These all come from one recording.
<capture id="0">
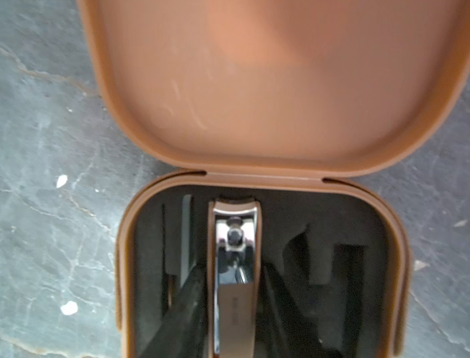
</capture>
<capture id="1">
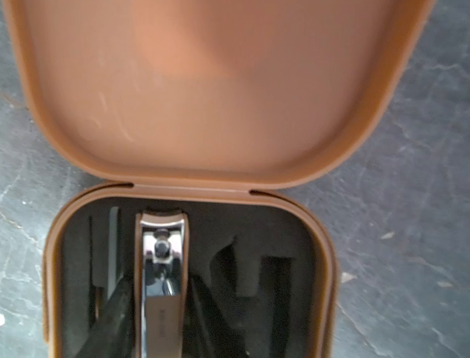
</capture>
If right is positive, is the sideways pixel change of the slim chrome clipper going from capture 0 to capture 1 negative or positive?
Negative
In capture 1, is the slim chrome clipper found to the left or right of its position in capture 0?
Left
